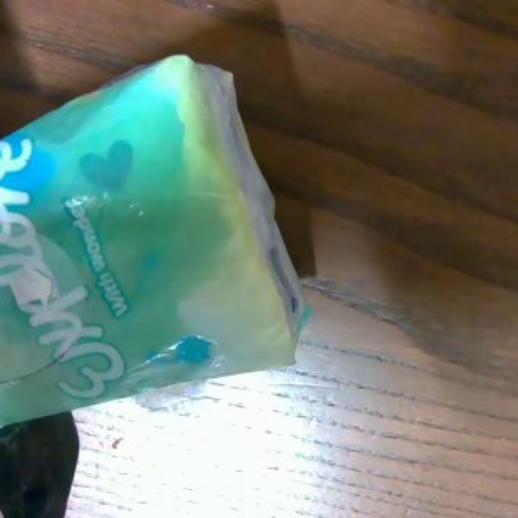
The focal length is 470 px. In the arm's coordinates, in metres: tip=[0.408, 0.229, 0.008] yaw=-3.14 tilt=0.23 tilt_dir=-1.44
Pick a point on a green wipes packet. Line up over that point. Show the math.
Green wipes packet: at (69, 279)
Spot straight below the gripper: (299, 395)
Offset right in the picture ≈ -0.033 m
Offset up in the picture ≈ 0.036 m
Picture right, in the arm's axes = (cos(yaw), sin(yaw)) = (cos(-3.14), sin(-3.14)) = (-1.000, -0.002)
Picture up, in the arm's axes = (-sin(yaw), cos(yaw)) = (0.002, -1.000)
Move = offset right · picture right + offset up · picture up = -0.033 · (-1.000, -0.002) + 0.036 · (0.002, -1.000) = (0.033, -0.036) m
Goal = tip + move = (0.408, 0.229) + (0.033, -0.036) = (0.441, 0.193) m
Distance to move = √(0.033² + (-0.036)²) = 0.049 m
Lined up already (within 0.02 m)? 0.049 ≥ 0.02, so no
